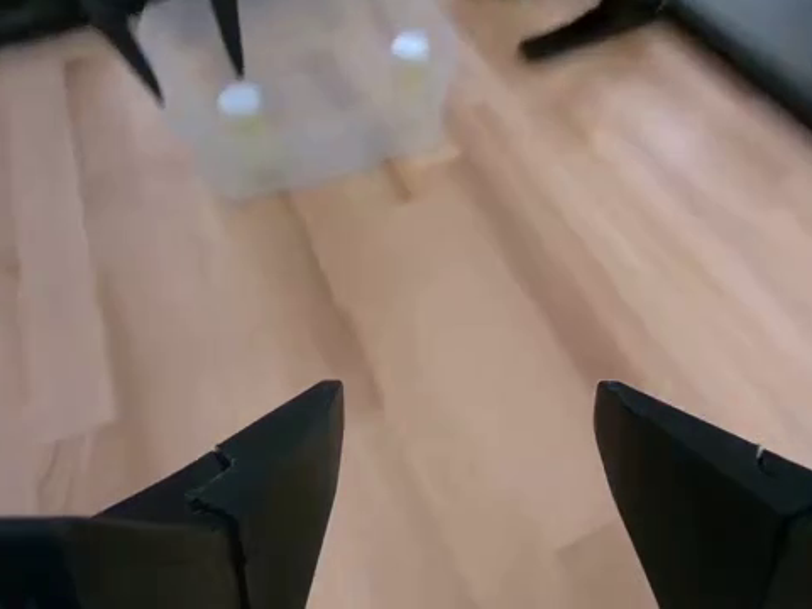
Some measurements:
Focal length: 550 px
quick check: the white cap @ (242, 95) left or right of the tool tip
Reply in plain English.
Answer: Horizontally, the white cap @ (242, 95) is offset from the gripper to the left.
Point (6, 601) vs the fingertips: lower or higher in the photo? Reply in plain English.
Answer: In the photo, point (6, 601) appears lower than the fingertips.
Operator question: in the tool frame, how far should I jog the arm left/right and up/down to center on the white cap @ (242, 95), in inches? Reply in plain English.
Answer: The in-plane displacement from the gripper axis to the white cap @ (242, 95) amounts to 5.1 inches to the left and 2.4 inches up.
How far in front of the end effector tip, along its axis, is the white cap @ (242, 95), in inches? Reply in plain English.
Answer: The remaining forward travel before the fingers are even with the white cap @ (242, 95) is 11.4 inches.
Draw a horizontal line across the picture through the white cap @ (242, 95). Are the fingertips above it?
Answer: No.
